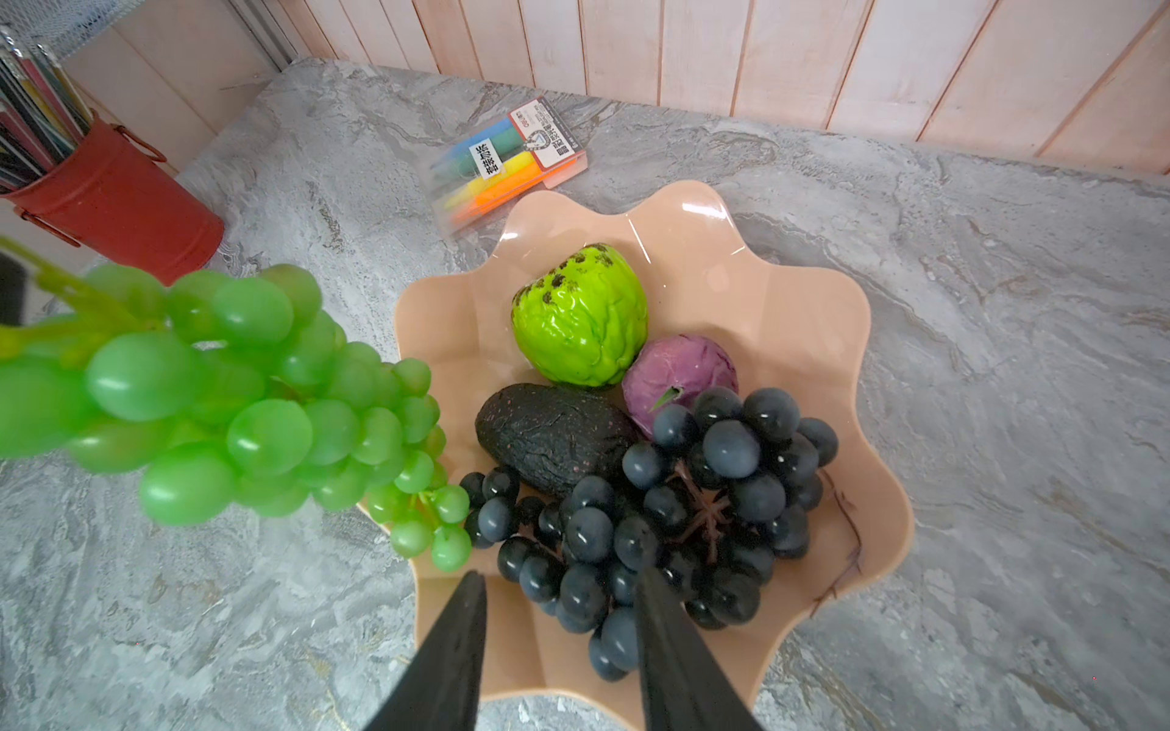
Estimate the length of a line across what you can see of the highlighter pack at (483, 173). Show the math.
Physical size ≈ 13.2 cm
Opposite edges: (431, 201), (568, 130)
Size in the image = √((568 − 431)² + (201 − 130)²) = 154 px
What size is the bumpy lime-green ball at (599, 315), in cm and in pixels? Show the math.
Physical size ≈ 6.8 cm
Opposite edges: (531, 361), (642, 287)
Size in the image = √((642 − 531)² + (361 − 287)²) = 133 px
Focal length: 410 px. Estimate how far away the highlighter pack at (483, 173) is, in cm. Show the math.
Distance = focal length × physical size ÷ size in the image = 410 × 13.2 ÷ 154 = 35.1 cm
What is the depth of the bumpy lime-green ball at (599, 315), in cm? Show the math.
Distance = focal length × physical size ÷ size in the image = 410 × 6.8 ÷ 133 = 21.0 cm
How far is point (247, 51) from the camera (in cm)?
56.7
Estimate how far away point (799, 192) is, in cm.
29.6
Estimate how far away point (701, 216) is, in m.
0.23
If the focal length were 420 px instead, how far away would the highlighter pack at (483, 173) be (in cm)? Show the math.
Distance = focal length × physical size ÷ size in the image = 420 × 13.2 ÷ 154 = 36.0 cm
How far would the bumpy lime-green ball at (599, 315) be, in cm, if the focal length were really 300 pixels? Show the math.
Distance = focal length × physical size ÷ size in the image = 300 × 6.8 ÷ 133 = 15.3 cm
